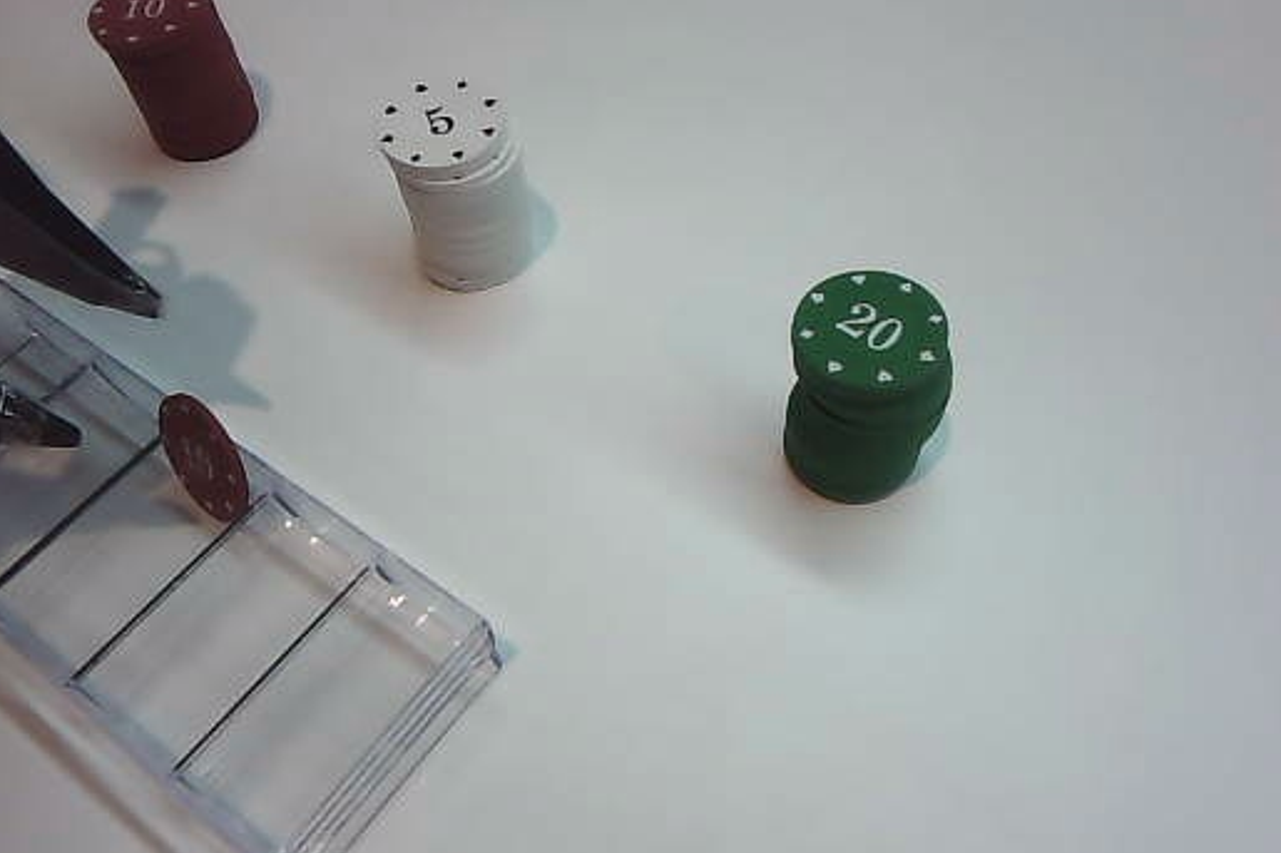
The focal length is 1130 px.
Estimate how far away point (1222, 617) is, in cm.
29.4
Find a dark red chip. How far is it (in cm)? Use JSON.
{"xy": [205, 456], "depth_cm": 31.2}
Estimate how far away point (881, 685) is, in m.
0.290
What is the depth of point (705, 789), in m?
0.278
